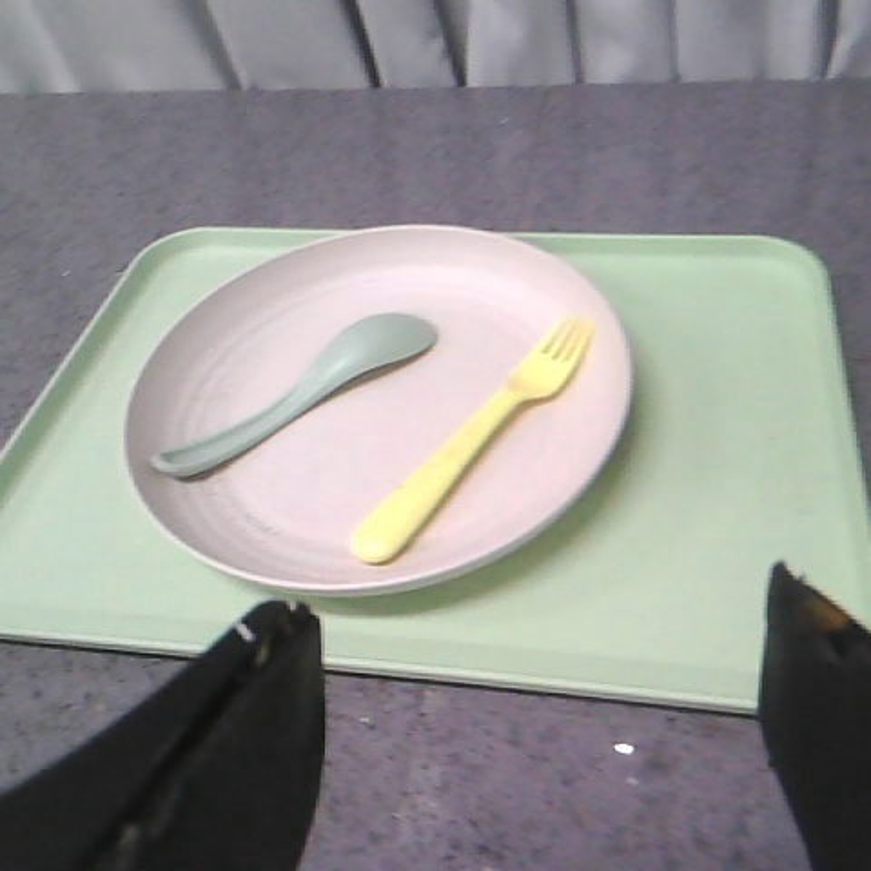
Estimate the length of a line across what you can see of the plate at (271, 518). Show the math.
Actual size ≈ 21.7 cm
Edges: (132, 476), (627, 346)
Apparent size = sqrt((627 - 132)^2 + (476 - 346)^2) = 512 px
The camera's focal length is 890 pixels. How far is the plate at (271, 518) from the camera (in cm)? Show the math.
Distance = focal length * actual size / apparent size = 890 * 21.7 / 512 = 37.7 cm
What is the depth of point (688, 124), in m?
0.59
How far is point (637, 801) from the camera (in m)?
0.29
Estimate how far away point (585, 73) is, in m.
0.65
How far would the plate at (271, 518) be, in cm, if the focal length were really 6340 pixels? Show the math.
Distance = focal length * actual size / apparent size = 6340 * 21.7 / 512 = 268.7 cm
